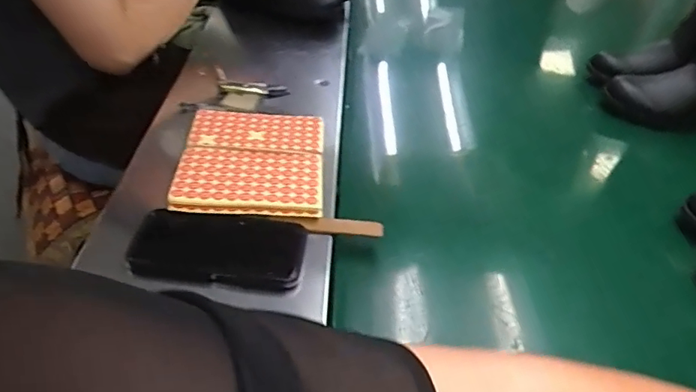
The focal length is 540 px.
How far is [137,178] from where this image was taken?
3.463 feet

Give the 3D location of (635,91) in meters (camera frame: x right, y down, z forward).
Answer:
(0.438, -0.159, 0.820)

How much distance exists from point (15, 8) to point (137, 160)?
1.186 feet

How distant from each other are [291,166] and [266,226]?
8.7cm

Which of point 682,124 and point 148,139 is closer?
point 682,124

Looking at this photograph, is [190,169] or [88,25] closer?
[190,169]

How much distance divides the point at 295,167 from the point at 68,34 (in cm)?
38.7

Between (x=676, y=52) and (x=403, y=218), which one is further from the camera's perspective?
(x=403, y=218)

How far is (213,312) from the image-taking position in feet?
0.717

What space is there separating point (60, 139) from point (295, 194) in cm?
53.3

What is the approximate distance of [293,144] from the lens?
64.4 centimetres

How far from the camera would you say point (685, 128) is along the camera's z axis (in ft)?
2.825

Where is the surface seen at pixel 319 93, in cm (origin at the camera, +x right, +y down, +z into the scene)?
(-4.4, -15.7, 82.6)

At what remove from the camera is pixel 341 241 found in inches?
22.68

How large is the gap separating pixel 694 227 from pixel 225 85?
0.626 meters

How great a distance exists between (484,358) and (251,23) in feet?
3.064

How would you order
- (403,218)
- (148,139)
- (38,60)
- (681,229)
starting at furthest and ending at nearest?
(403,218)
(148,139)
(38,60)
(681,229)

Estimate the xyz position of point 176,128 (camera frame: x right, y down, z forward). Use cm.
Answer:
(-30.4, -12.1, 95.6)

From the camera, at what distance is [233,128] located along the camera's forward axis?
2.175 ft

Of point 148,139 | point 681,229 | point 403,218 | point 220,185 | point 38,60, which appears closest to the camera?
point 220,185

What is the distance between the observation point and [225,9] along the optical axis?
1.043 meters

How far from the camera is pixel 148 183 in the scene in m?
1.063

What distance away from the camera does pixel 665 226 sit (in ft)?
2.210
